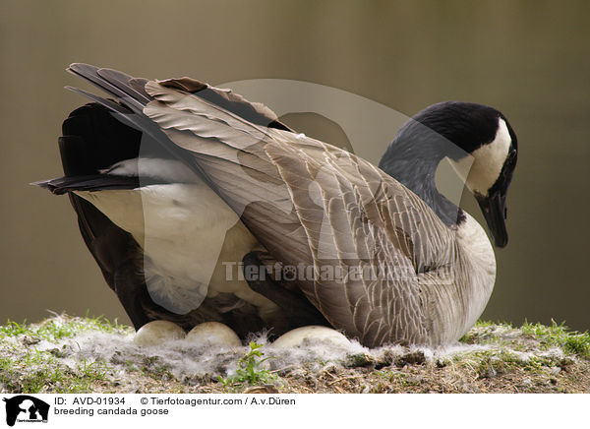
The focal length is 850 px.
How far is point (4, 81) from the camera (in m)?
1.235
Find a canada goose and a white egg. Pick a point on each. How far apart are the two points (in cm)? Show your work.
Canada goose: at (281, 214), depth: about 91.4 cm
White egg: at (310, 336), depth: about 94.1 cm
Gap in the image plane: about 13.9 cm
Depth gap = 94.1 - 91.4 = 2.7 cm
Straight-line distance = sqrt(gap in the image plane^2 + depth gap^2) = sqrt(13.9^2 + 2.7^2) = 14.2 cm
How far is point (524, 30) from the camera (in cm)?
120.8
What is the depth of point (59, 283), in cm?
135.2
